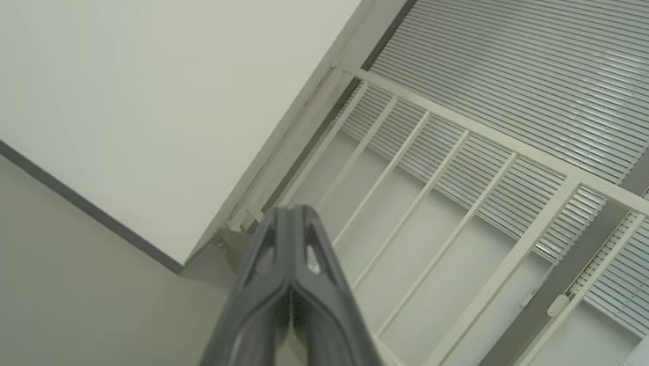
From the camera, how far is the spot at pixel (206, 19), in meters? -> Roughly 1.36 m.
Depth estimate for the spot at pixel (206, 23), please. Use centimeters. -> Estimated at 137 cm.
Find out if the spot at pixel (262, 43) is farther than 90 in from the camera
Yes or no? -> no
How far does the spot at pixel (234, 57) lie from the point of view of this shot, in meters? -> Around 1.39 m.
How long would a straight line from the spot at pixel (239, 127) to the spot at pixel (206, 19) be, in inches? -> It's about 15 in.
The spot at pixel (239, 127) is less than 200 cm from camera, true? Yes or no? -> yes
